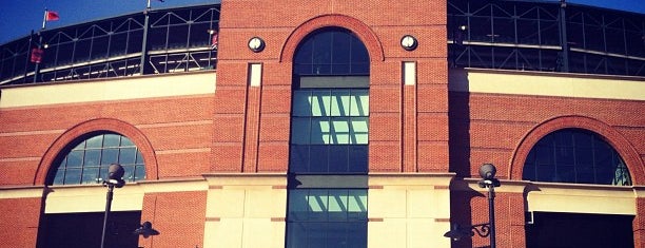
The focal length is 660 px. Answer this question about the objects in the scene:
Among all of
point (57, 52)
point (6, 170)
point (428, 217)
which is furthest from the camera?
point (57, 52)

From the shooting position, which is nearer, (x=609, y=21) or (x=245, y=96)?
(x=245, y=96)

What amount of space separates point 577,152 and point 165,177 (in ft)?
59.3

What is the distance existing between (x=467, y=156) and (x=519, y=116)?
3.07 m

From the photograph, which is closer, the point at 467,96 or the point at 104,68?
the point at 467,96

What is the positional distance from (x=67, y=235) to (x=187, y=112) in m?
9.41

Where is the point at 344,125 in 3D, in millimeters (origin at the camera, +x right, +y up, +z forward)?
(904, -44, 27688)

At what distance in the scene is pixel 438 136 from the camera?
88.0ft

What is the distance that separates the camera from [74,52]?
126 ft

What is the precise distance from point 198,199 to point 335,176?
6.07m

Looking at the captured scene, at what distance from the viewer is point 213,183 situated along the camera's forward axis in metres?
27.0

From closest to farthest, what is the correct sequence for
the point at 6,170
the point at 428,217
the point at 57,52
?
the point at 428,217 → the point at 6,170 → the point at 57,52

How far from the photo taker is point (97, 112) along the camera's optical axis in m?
31.1

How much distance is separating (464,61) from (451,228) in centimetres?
1382

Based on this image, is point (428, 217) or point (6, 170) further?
point (6, 170)

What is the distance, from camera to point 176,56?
1535 inches

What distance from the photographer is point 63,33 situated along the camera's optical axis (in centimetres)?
3897

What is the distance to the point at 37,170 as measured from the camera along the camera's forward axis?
3109 cm

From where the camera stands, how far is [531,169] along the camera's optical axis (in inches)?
1124

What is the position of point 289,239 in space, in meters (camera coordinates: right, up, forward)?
(-1.32, -4.58, 26.42)

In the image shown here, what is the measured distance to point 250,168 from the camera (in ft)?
88.9

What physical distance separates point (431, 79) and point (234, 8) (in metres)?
9.20

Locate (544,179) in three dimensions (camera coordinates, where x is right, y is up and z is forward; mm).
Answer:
(9535, -2401, 28453)
